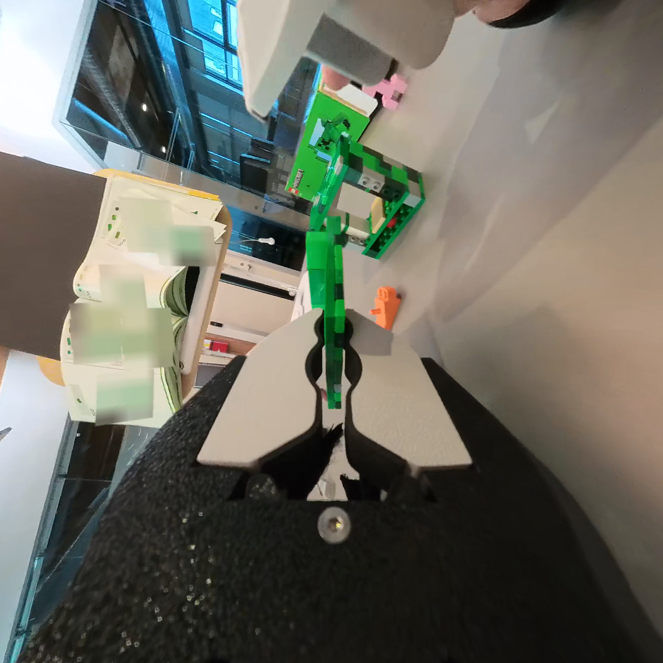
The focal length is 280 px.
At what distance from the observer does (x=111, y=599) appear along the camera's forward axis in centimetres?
4.1

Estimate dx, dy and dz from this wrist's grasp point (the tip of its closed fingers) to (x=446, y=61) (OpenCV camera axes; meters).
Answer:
(0.086, -0.194, 0.066)

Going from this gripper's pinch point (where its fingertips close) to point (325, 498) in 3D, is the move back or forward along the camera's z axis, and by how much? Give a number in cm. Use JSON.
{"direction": "forward", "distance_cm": 7.6}

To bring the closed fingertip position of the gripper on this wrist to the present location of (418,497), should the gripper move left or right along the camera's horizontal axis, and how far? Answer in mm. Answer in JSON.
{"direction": "right", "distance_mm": 17}

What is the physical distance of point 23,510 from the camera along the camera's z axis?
3125mm

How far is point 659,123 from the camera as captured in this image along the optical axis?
0.264 ft

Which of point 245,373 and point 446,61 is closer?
point 245,373

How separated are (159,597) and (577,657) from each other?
0.058 m

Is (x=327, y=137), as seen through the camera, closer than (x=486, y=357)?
No

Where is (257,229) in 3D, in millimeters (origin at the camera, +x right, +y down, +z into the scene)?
(-1062, -1464, 4005)

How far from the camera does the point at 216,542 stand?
47 mm

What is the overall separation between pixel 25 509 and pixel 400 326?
4.988 metres

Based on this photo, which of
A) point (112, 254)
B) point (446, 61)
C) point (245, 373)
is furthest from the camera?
point (112, 254)

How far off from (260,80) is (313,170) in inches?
18.22

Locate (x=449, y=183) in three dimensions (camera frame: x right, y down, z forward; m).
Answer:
(0.072, -0.091, 0.171)

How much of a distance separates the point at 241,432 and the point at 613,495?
0.317ft

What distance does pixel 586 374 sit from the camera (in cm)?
8.3

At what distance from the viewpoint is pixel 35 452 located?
3.145 meters

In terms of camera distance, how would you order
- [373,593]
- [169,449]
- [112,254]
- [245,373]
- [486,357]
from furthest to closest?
[112,254], [486,357], [245,373], [169,449], [373,593]

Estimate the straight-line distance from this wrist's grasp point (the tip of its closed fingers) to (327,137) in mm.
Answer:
383

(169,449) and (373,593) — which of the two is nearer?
(373,593)

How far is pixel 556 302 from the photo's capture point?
0.096 m

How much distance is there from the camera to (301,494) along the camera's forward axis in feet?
0.643

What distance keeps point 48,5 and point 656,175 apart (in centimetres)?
365.5

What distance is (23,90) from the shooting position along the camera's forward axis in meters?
1.988

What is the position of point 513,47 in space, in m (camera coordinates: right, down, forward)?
(0.095, -0.149, 0.146)

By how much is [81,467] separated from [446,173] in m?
4.999
